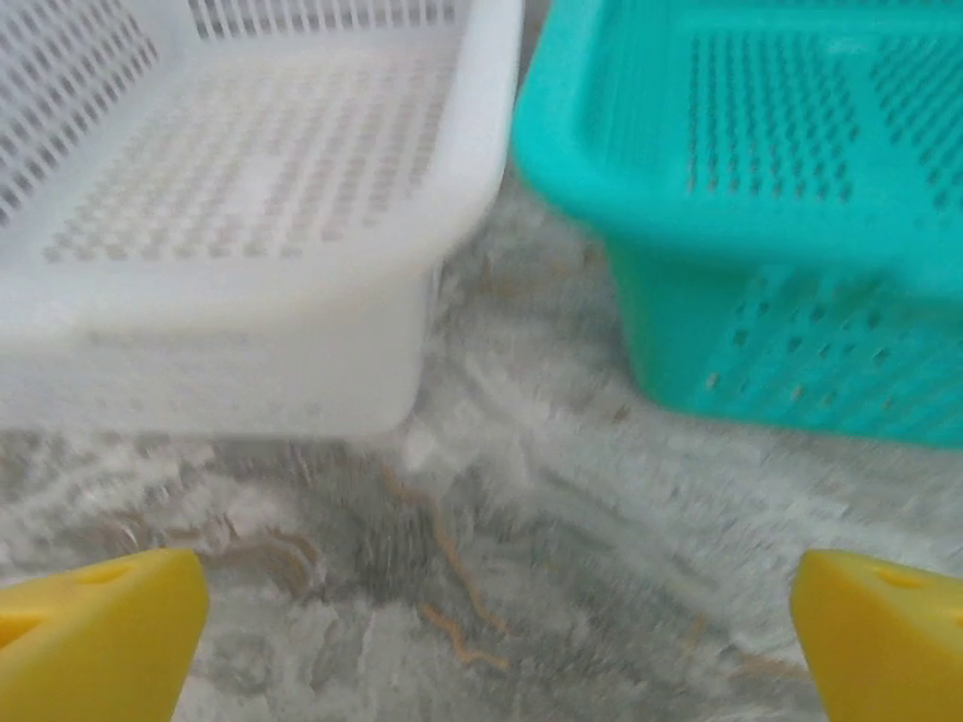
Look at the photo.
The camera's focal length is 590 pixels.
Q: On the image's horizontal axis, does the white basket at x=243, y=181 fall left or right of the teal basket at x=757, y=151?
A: left
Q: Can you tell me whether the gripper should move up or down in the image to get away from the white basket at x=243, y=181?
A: down
